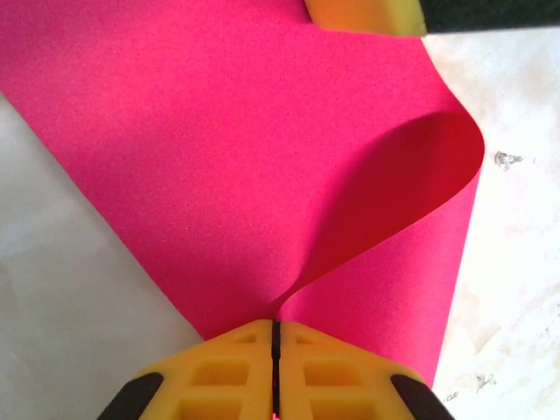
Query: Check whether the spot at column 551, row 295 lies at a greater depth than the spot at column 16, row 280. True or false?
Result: True.
